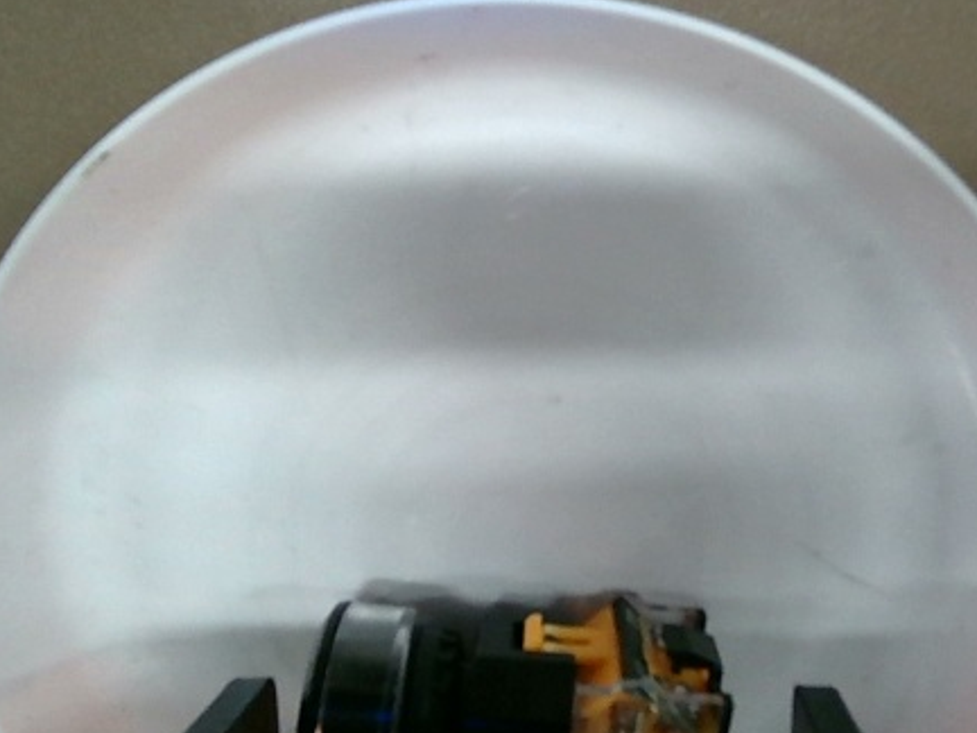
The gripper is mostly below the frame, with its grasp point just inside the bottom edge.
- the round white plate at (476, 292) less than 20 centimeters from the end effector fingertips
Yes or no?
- yes
